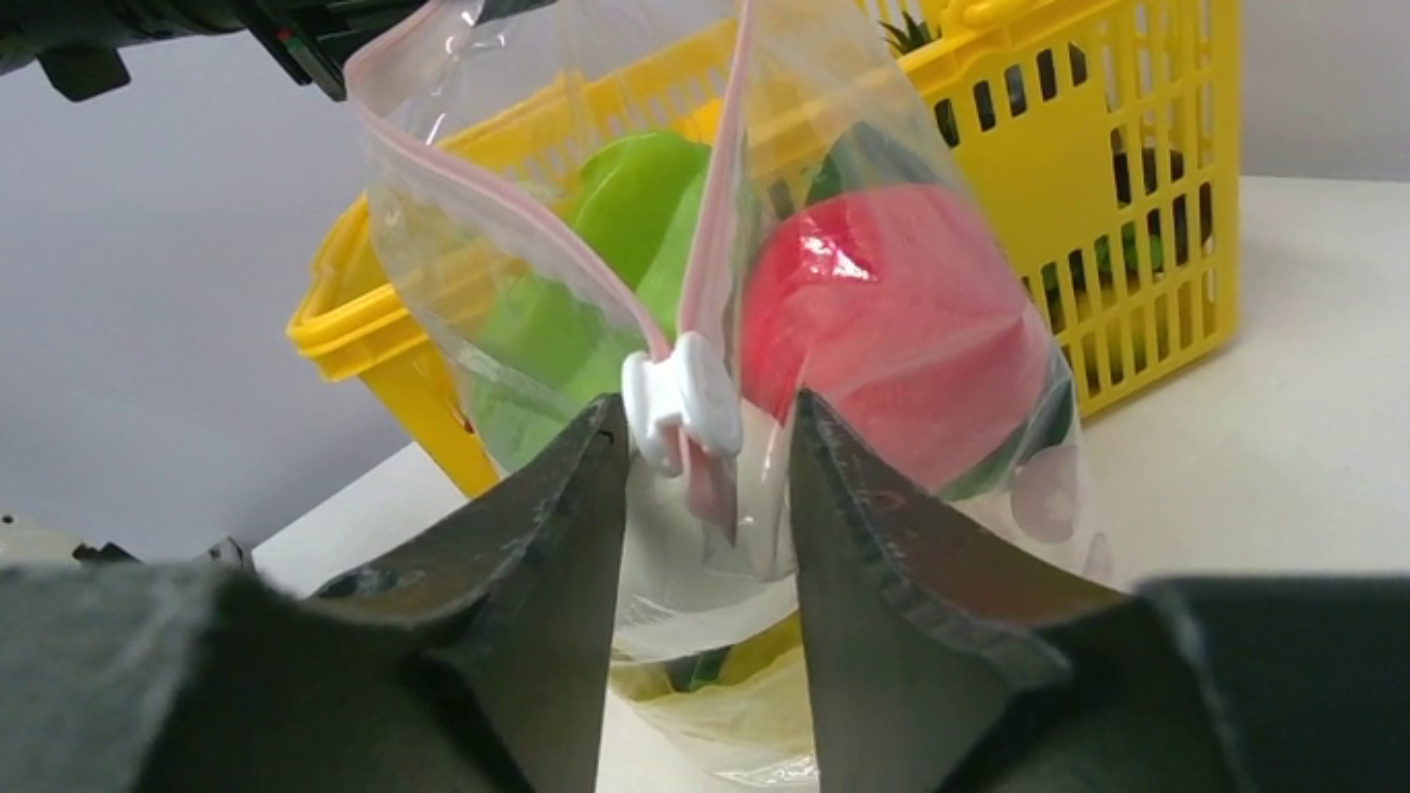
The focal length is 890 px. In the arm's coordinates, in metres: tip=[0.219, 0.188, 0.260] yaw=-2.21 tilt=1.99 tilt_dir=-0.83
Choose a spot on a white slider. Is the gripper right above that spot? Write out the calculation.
White slider: pixel (682, 401)
Spot straight below the gripper: (708, 411)
Error right in the image ≈ 0.001 m
Error up in the image ≈ -0.011 m
Image right, in the arm's axes = (cos(yaw), sin(yaw)) = (cos(-2.21), sin(-2.21)) = (-0.597, -0.803)
Image up, in the arm's axes = (-sin(yaw), cos(yaw)) = (0.803, -0.597)
Move = error right × image right + error up × image up = 0.001 × (-0.597, -0.803) + (-0.011) × (0.803, -0.597) = (-0.009, 0.006) m
Goal = tip + move = (0.219, 0.188) + (-0.009, 0.006) = (0.210, 0.194) m
Distance to move = √((-0.009)² + 0.006²) = 0.011 m
Lined up (within 0.02 m)? 0.011 < 0.02, so yes
